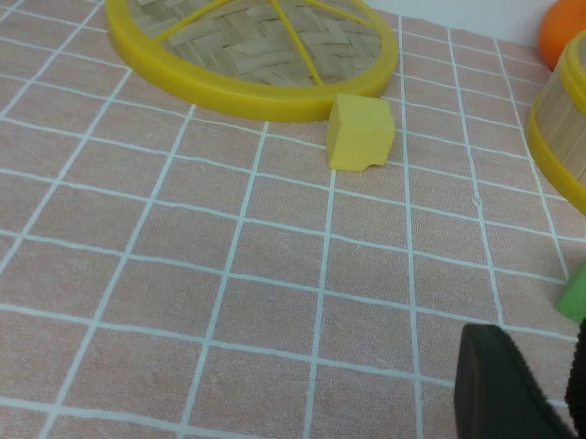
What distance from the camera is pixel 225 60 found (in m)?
0.376

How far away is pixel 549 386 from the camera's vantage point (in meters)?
0.268

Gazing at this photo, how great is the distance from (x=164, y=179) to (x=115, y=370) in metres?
0.121

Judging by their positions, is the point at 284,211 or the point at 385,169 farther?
the point at 385,169

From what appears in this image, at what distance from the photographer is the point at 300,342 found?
26.0 centimetres

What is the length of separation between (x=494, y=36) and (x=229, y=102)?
319 millimetres

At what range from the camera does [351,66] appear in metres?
0.404

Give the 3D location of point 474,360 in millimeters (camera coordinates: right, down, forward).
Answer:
(33, 25, 98)

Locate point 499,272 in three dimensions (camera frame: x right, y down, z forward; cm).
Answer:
(12.2, 3.1, 31.9)

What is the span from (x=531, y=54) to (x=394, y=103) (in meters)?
0.215

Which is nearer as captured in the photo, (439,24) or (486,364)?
(486,364)

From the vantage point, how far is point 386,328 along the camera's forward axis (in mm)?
275

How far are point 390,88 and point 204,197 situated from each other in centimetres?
20.3

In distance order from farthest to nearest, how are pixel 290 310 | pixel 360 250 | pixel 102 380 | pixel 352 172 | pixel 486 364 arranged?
pixel 352 172
pixel 360 250
pixel 290 310
pixel 102 380
pixel 486 364

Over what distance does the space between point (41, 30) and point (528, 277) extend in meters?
0.367

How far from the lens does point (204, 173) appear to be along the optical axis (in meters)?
0.330

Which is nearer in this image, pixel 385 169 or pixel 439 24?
pixel 385 169

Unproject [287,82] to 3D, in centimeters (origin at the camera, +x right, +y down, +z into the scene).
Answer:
(-0.4, -9.4, 37.8)

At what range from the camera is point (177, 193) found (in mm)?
314

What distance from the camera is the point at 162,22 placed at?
388mm

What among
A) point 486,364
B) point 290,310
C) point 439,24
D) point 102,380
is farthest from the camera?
point 439,24

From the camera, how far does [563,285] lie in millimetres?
320

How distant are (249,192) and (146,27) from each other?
14.8 centimetres
